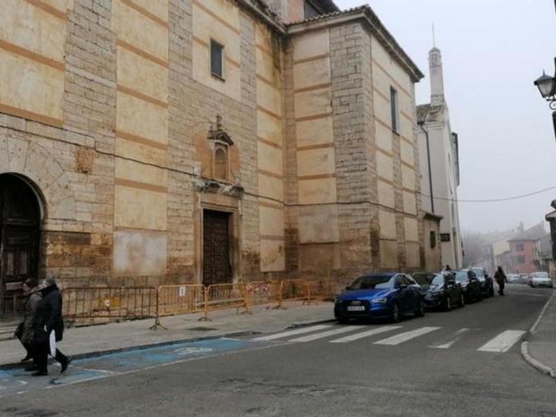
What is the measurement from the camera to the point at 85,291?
12.7 meters

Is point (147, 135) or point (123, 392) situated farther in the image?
point (147, 135)

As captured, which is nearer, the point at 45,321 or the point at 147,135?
the point at 45,321

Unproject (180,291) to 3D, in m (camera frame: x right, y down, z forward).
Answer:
(-2.93, 2.48, 15.41)

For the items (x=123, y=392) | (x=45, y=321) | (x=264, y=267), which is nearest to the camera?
(x=123, y=392)

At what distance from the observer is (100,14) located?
1418cm

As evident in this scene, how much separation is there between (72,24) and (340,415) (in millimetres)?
12193

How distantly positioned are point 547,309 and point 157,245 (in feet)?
44.2

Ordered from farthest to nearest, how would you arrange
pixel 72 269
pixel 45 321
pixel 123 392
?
pixel 72 269 > pixel 45 321 > pixel 123 392

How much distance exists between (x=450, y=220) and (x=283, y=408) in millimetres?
37421

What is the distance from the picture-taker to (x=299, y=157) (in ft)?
77.5

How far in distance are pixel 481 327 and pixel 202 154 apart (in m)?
10.3

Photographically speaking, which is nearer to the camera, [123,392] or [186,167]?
[123,392]

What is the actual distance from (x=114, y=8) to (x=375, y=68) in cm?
1399

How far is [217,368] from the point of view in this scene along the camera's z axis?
7.88m

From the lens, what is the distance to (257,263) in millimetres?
20816

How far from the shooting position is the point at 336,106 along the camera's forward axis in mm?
23284

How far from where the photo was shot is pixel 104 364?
329 inches

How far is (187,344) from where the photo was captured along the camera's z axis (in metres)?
10.6

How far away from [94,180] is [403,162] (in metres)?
19.0

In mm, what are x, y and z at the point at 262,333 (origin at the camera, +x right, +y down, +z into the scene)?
(-376, 2962, 12305)

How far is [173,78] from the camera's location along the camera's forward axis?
1688cm

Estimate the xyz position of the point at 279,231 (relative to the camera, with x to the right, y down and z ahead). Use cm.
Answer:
(4, 100, 2272)
